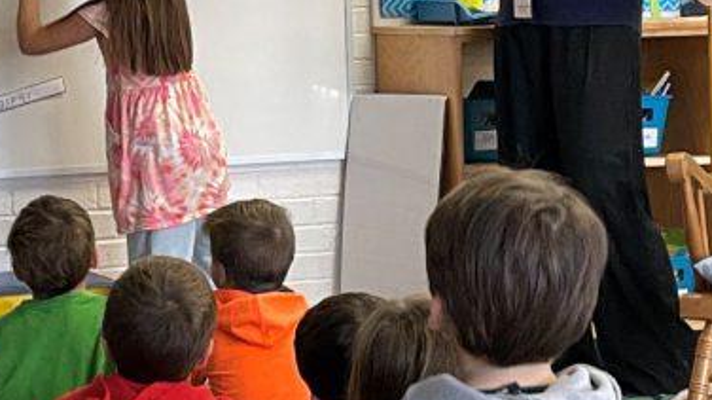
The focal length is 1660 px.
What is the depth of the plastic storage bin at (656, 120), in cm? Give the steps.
Endpoints: (656, 93), (656, 155)
Real size ≈ 18.1 cm
Size in pixels = 155 − 93 = 62 px
Distance from the camera = focal length × real size / size in pixels = 1660 × 18.1 / 62 = 484.6 cm
